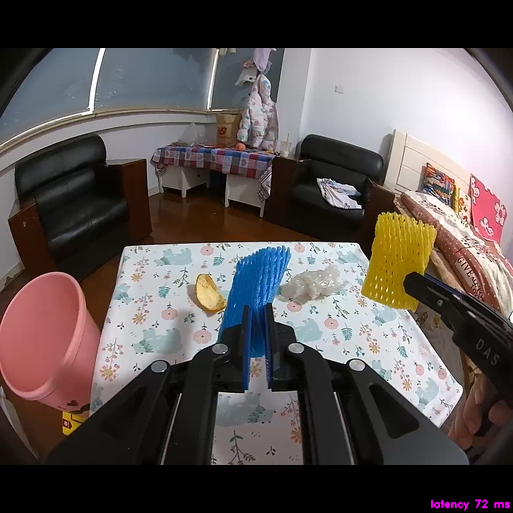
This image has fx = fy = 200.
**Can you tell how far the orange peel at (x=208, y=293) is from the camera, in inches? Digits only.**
10.7

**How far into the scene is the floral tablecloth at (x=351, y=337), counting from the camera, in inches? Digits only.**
9.9

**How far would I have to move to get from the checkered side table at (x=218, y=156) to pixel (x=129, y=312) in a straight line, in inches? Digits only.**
62.0

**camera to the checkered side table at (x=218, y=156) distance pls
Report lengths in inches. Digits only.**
58.5

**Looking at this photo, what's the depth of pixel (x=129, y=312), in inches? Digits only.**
9.1

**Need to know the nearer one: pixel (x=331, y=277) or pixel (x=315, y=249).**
pixel (x=331, y=277)

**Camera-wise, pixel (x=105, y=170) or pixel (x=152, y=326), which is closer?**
pixel (x=152, y=326)

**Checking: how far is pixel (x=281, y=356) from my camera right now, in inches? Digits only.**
3.1

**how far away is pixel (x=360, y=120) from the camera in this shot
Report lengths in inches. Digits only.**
54.5

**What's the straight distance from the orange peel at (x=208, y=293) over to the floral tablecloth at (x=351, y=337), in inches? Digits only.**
8.7

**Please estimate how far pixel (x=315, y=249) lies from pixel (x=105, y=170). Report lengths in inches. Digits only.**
51.8

